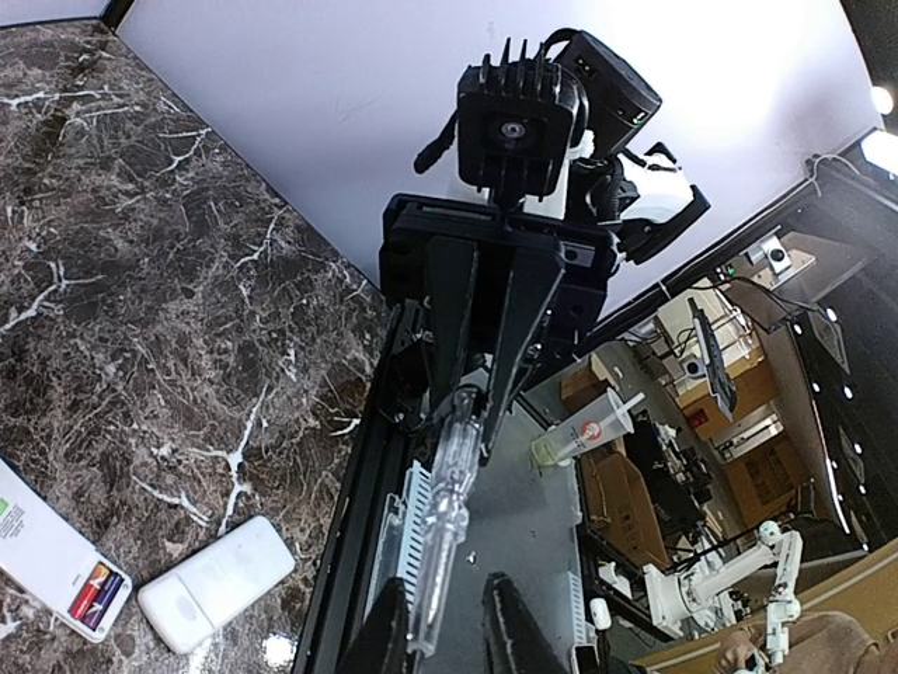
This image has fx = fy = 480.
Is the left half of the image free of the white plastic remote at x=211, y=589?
No.

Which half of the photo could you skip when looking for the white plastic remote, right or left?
Right.

